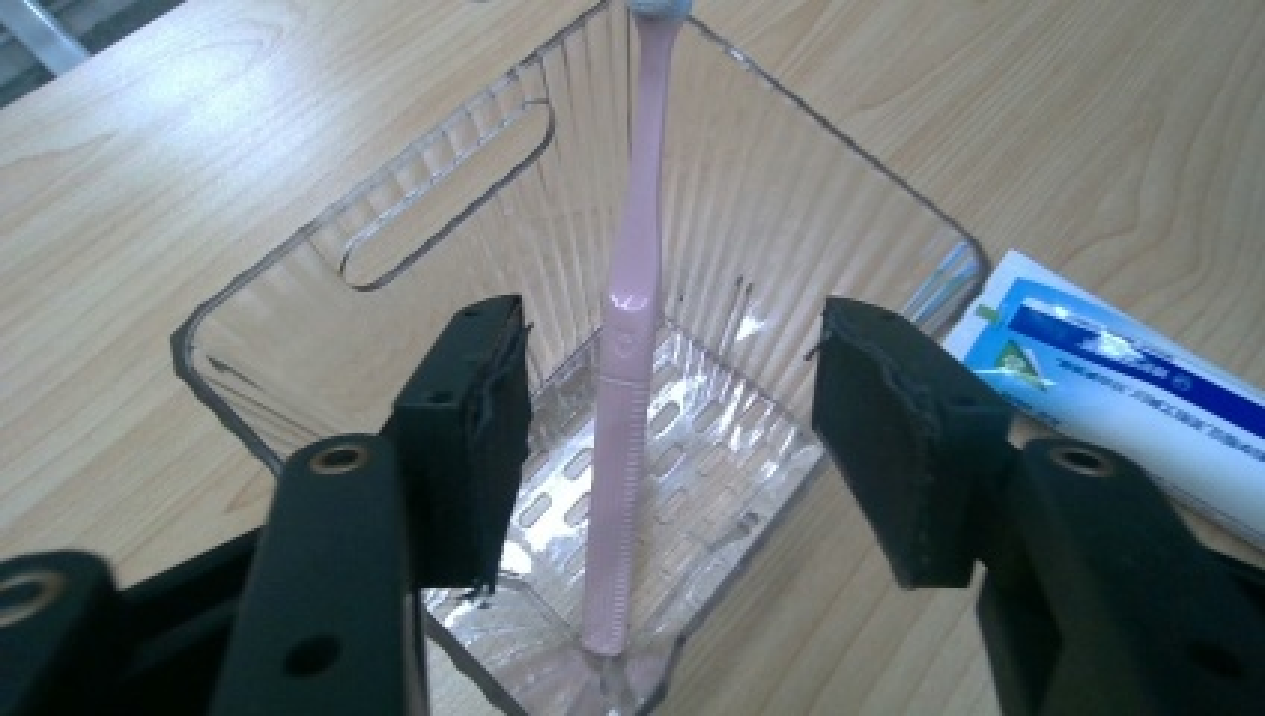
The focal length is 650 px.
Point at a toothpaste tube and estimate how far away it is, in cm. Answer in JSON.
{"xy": [1081, 365], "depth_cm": 20.5}
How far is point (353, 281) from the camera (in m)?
0.12
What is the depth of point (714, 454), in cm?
20.9
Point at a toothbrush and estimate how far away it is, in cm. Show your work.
Pixel: (631, 305)
Edges: (605, 324), (655, 329)
Apparent span = √((655 - 605)² + (329 - 324)²) = 50 px
Physical span ≈ 1.1 cm
Distance from the camera = focal length × physical span / apparent span = 650 × 1.1 / 50 = 14.3 cm
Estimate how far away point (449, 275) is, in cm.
14.3
